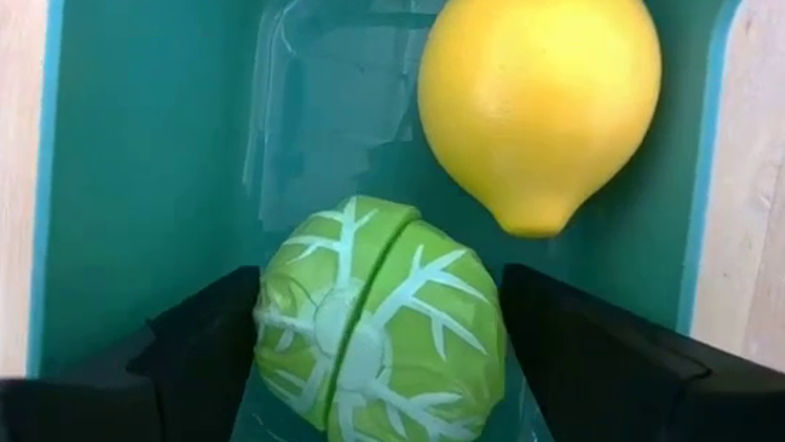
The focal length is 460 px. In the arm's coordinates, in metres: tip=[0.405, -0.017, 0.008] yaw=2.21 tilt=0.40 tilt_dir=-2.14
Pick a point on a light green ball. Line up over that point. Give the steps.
Light green ball: pixel (375, 331)
Going straight down, the gripper lands at: (379, 283)
Gap right in the image ≈ 0.001 m
Gap up in the image ≈ -0.003 m
Image right, in the arm's axes = (cos(yaw), sin(yaw)) = (cos(2.21), sin(2.21)) = (-0.597, 0.803)
Image up, in the arm's axes = (-sin(yaw), cos(yaw)) = (-0.803, -0.597)
Move = gap right × image right + gap up × image up = 0.001 × (-0.597, 0.803) + (-0.003) × (-0.803, -0.597) = (0.002, 0.003) m
New position = tip + move = (0.405, -0.017) + (0.002, 0.003) = (0.407, -0.014) m
Distance to move = √(0.002² + 0.003²) = 0.004 m
Lined up already (within 0.02 m)? 0.004 < 0.02, so yes
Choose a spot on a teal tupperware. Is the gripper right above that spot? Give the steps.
Teal tupperware: pixel (148, 116)
Going straight down, the gripper lands at: (379, 283)
Gap right in the image ≈ -0.045 m
Gap up in the image ≈ 0.036 m
Image right, in the arm's axes = (cos(yaw), sin(yaw)) = (cos(2.21), sin(2.21)) = (-0.597, 0.803)
Image up, in the arm's axes = (-sin(yaw), cos(yaw)) = (-0.803, -0.597)
Move = gap right × image right + gap up × image up = -0.045 × (-0.597, 0.803) + 0.036 × (-0.803, -0.597) = (-0.002, -0.058) m
New position = tip + move = (0.405, -0.017) + (-0.002, -0.058) = (0.403, -0.075) m
Distance to move = √((-0.002)² + (-0.058)²) = 0.058 m
Lined up (within 0.02 m)? 0.058 ≥ 0.02, so no
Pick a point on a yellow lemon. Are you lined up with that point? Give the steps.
Yellow lemon: pixel (540, 81)
Going straight down, the gripper lands at: (379, 283)
Gap right in the image ≈ 0.029 m
Gap up in the image ≈ 0.039 m
Image right, in the arm's axes = (cos(yaw), sin(yaw)) = (cos(2.21), sin(2.21)) = (-0.597, 0.803)
Image up, in the arm's axes = (-sin(yaw), cos(yaw)) = (-0.803, -0.597)
Move = gap right × image right + gap up × image up = 0.029 × (-0.597, 0.803) + 0.039 × (-0.803, -0.597) = (-0.049, 0.000) m
New position = tip + move = (0.405, -0.017) + (-0.049, 0.000) = (0.356, -0.017) m
Distance to move = √((-0.049)² + 0.000²) = 0.049 m
Lined up (within 0.02 m)? 0.049 ≥ 0.02, so no
